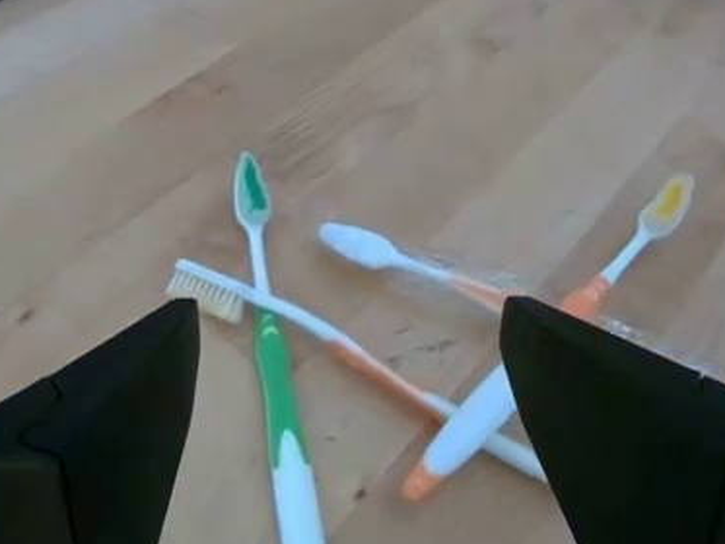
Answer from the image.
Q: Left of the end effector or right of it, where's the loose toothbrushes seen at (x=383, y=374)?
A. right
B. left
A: A
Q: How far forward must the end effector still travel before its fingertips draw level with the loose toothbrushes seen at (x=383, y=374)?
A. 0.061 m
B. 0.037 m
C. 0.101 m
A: C
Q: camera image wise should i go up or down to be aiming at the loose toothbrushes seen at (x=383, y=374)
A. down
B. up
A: A
